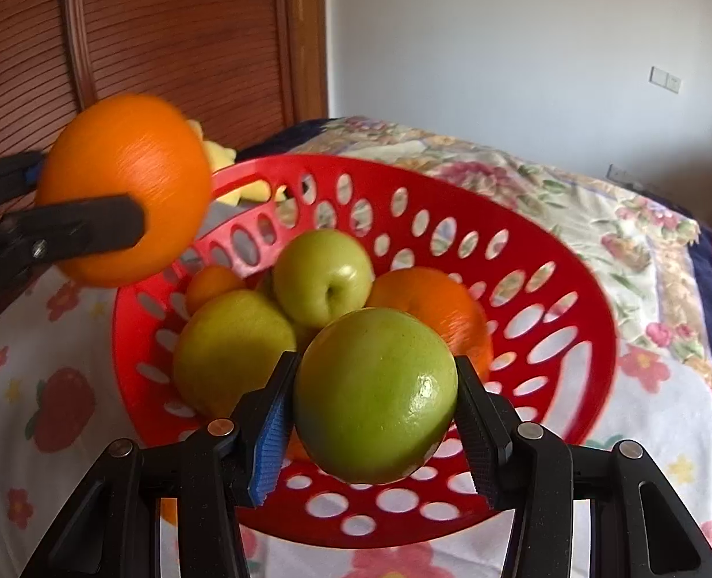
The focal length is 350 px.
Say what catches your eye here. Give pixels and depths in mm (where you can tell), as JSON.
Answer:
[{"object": "white fruit-print cloth", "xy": [62, 405]}, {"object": "red basket", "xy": [574, 302], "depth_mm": 150}]

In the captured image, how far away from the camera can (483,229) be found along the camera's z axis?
219mm

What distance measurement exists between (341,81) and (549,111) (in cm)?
129.7

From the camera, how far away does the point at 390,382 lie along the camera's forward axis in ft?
0.28

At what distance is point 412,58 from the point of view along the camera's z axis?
168.2 centimetres

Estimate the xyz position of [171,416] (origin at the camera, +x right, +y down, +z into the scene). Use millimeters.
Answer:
(-81, 57, 133)

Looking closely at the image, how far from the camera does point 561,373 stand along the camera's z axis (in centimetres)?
13.6

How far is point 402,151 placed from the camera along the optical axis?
108.0 centimetres

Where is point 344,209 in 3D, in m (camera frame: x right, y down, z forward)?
(-0.009, -0.058, 0.256)

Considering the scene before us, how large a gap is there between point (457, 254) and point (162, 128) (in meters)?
0.19

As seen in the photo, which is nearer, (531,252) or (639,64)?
(531,252)

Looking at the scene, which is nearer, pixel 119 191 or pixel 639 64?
pixel 119 191

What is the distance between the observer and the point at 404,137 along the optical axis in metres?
1.16

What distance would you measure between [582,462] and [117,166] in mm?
157

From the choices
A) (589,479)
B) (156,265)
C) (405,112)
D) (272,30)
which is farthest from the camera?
(405,112)

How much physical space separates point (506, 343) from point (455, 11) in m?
1.93

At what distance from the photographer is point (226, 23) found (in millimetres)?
760

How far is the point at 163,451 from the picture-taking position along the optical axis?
0.07 meters
